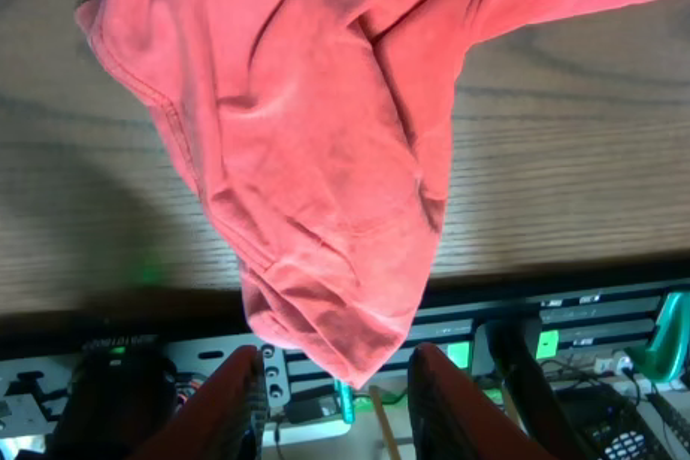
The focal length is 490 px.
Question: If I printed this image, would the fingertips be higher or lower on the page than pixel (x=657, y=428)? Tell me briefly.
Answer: In the image, the fingertips appear higher than pixel (x=657, y=428).

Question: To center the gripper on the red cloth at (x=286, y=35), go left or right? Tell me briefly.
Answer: Left!

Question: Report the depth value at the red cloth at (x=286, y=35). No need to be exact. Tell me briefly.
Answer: Somewhere near 9 inches.

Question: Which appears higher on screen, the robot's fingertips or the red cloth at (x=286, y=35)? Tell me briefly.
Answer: The red cloth at (x=286, y=35) is higher in the frame.

